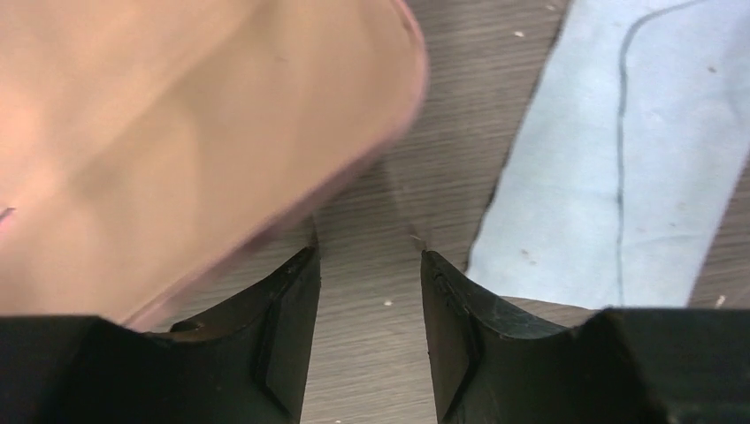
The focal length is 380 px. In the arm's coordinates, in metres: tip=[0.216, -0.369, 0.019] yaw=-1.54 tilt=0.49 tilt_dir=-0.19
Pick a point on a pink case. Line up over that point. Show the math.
Pink case: pixel (177, 132)
Going straight down, the gripper lands at: (367, 255)
Gap right in the picture ≈ -0.062 m
Gap up in the picture ≈ 0.051 m
Picture right, in the arm's axes = (cos(yaw), sin(yaw)) = (cos(-1.54), sin(-1.54)) = (0.031, -1.000)
Picture up, in the arm's axes = (-sin(yaw), cos(yaw)) = (1.000, 0.031)
Move = gap right × picture right + gap up × picture up = -0.062 × (0.031, -1.000) + 0.051 × (1.000, 0.031) = (0.049, 0.064) m
New position = tip + move = (0.216, -0.369) + (0.049, 0.064) = (0.265, -0.305) m
Distance to move = √(0.049² + 0.064²) = 0.081 m
Lined up before the move (within 0.02 m)? 0.081 ≥ 0.02, so no
